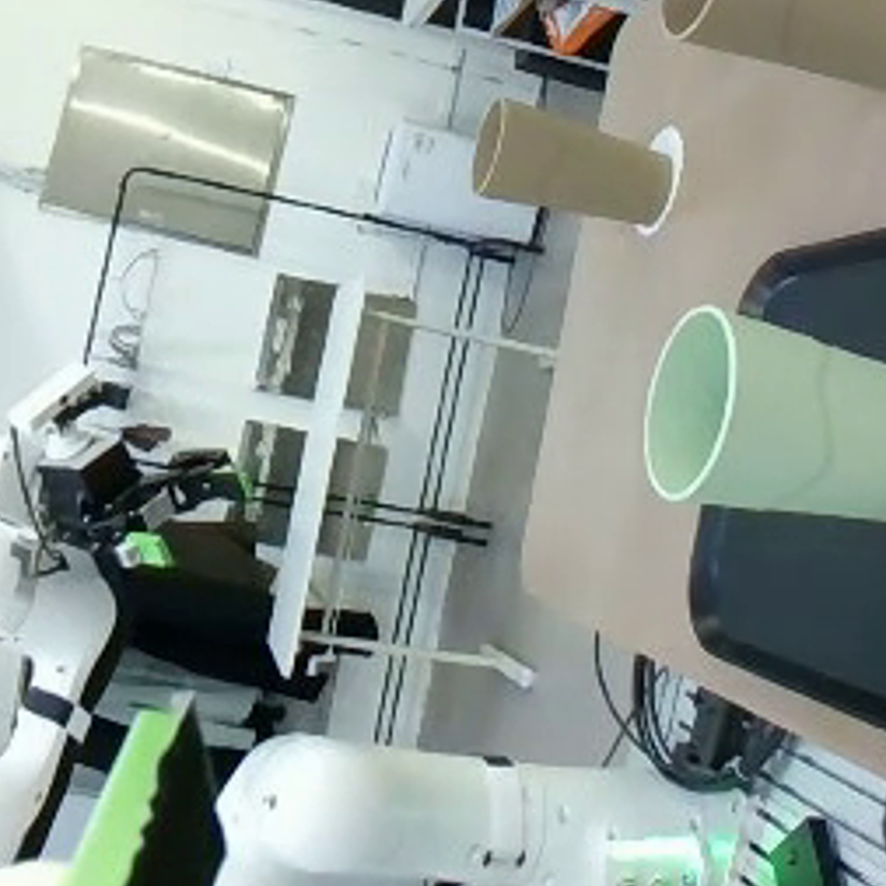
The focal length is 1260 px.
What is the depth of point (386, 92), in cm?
456.5
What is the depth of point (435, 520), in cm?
422.3
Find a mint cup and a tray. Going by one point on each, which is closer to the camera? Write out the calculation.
Mint cup: at (768, 421), depth ≈ 51.0 cm
Tray: at (852, 614), depth ≈ 66.4 cm
Compare the depths: 51.0 < 66.4
Closer: mint cup
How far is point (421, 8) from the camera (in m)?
3.821
